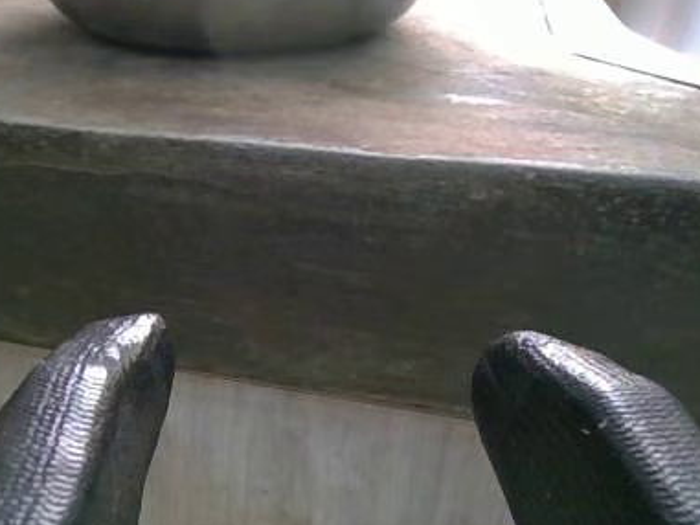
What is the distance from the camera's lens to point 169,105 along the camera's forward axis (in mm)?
209

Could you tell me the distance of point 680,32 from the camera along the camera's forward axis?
632mm

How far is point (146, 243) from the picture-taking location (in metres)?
0.205

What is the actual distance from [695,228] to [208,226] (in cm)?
11.8

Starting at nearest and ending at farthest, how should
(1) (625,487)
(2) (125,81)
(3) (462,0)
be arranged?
1. (1) (625,487)
2. (2) (125,81)
3. (3) (462,0)

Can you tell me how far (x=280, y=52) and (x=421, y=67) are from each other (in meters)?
0.048

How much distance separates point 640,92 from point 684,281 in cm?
7.3

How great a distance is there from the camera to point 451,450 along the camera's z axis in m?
0.257

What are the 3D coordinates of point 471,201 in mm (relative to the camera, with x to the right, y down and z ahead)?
(29, -15, 184)

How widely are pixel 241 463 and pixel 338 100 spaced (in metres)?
0.142

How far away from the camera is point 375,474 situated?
0.269 meters

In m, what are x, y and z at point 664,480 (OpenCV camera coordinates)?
(0.027, 0.019, 0.067)

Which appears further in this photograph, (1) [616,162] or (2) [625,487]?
(1) [616,162]

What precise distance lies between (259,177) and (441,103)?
0.061 metres

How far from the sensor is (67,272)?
8.46 inches

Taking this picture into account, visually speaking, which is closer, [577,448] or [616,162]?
[577,448]

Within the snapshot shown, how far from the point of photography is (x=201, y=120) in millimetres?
199

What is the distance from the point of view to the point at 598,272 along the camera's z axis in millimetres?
188

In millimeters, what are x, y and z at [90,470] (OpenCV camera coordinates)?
(-23, 18, 64)

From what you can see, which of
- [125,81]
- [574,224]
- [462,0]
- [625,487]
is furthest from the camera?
[462,0]

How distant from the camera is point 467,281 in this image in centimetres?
19.5

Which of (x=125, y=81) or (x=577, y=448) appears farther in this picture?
(x=125, y=81)

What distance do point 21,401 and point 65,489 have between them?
0.54 inches
